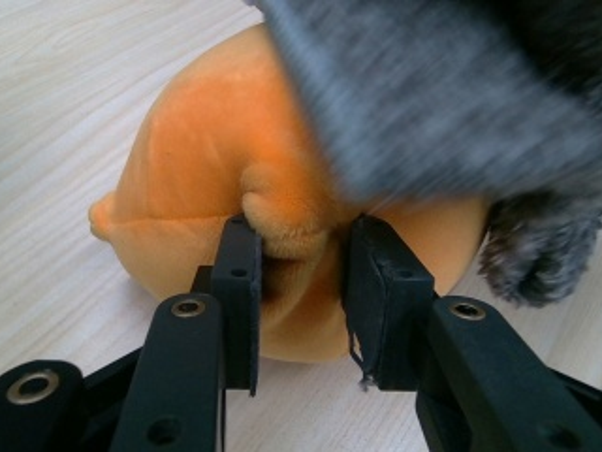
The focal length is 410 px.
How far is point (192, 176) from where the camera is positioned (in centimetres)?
9.8

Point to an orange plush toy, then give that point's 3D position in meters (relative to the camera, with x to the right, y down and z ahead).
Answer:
(247,177), at (-0.012, -0.011, 0.091)

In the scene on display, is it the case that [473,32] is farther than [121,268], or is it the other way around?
[121,268]

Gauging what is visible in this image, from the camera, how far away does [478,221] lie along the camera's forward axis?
0.126m

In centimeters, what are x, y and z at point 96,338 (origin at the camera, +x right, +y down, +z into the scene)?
(-8.4, 4.6, 16.2)

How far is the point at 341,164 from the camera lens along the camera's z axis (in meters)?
0.082

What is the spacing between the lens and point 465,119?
0.331ft

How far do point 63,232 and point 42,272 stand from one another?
2.1cm

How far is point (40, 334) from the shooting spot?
0.159 m

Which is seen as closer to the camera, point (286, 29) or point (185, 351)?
point (185, 351)

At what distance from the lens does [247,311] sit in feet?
0.248

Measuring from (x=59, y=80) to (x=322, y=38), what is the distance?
20.6 cm

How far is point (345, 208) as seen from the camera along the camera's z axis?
0.095 m

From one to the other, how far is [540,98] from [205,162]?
3.33 inches

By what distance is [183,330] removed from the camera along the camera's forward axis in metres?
0.064

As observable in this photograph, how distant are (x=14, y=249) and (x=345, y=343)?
15.5 centimetres

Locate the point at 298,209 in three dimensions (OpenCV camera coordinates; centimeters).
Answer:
(-0.1, -0.3, 8.9)

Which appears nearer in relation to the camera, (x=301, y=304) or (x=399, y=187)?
(x=399, y=187)
